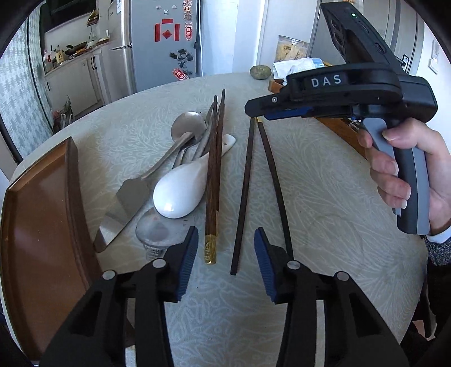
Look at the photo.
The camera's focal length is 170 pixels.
What's the range from the camera to the white ceramic spoon? Reply in plain English.
Answer: The camera sees the white ceramic spoon at a depth of 13.9 centimetres.
Check whether the width of the white ceramic spoon is under 3 centimetres. Return a boolean.
Answer: False
